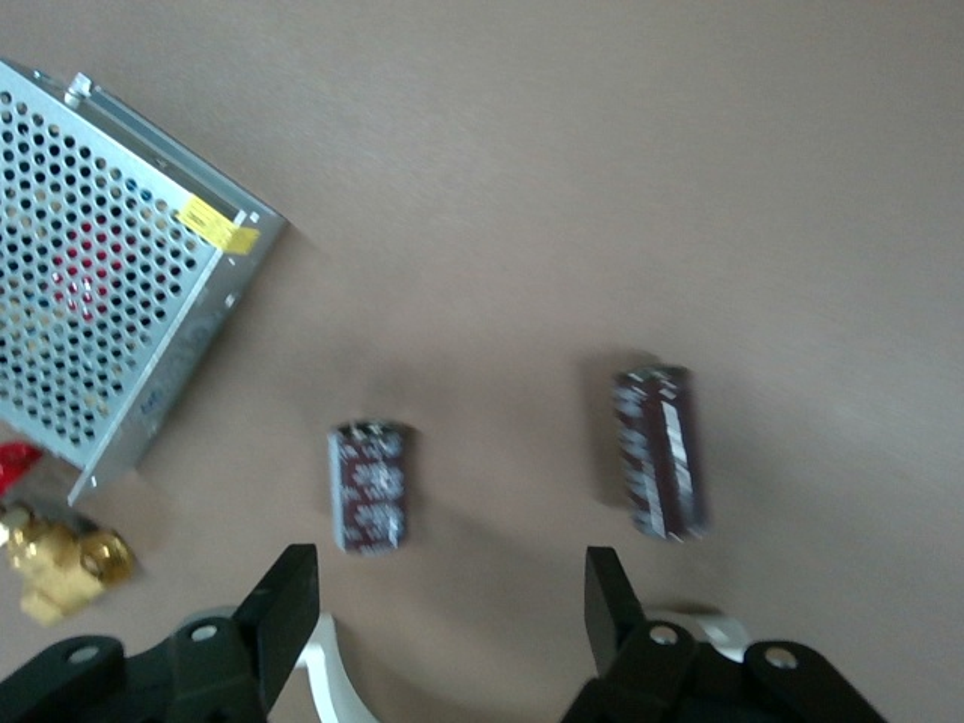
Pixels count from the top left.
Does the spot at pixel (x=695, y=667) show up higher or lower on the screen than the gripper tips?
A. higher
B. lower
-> B
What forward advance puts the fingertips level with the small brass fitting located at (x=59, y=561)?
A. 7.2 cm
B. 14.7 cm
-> A
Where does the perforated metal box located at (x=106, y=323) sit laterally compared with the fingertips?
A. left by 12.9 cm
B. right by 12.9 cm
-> A
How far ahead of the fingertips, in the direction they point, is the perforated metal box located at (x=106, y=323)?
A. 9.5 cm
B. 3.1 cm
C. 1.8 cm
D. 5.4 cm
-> D
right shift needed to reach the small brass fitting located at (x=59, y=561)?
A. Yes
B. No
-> B
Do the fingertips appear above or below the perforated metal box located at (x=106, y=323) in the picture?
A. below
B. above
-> A
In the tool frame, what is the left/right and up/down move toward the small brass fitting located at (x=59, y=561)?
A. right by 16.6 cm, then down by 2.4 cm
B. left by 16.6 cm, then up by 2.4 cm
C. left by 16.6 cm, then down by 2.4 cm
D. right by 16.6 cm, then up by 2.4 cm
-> C
